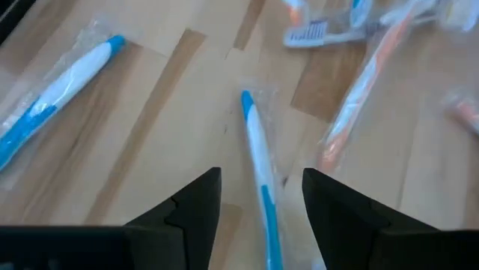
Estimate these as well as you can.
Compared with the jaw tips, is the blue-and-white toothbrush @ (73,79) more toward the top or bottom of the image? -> Top.
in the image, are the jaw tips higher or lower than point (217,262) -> Higher.
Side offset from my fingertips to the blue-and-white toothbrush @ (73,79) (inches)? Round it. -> 4 in to the left.
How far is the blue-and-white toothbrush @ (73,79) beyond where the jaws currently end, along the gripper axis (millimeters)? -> About 51 mm.
